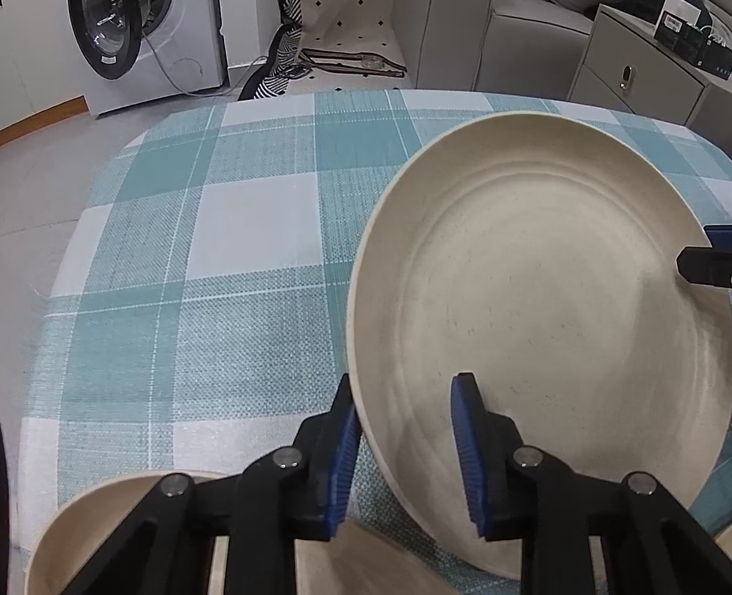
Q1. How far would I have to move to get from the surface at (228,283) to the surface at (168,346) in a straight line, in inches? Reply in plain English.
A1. From the surface at (228,283) to the surface at (168,346) it is 1.7 in.

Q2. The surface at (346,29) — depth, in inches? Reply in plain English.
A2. Along the camera's viewing axis, the surface at (346,29) is 57.3 in out.

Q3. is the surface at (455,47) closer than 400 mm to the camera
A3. nope

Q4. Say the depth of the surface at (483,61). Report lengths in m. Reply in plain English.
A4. In this image, the depth of the surface at (483,61) is roughly 0.951 m.

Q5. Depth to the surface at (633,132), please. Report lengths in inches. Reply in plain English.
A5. Measured from the camera, the surface at (633,132) is 11.5 in away.

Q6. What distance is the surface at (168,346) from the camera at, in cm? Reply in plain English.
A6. The surface at (168,346) sits 16.6 cm from the camera.

